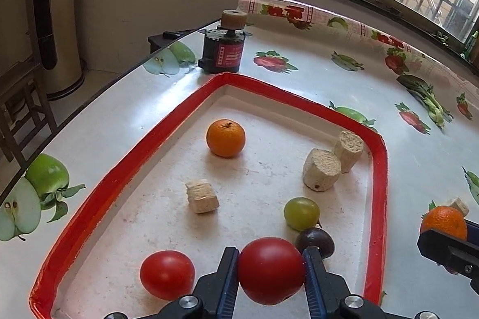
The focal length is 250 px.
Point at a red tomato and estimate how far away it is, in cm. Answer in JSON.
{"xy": [270, 276], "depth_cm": 10.4}
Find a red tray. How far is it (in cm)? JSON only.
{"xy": [381, 182], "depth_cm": 22.7}
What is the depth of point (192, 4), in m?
1.102
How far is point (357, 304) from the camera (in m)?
0.076
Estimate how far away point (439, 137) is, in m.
0.389
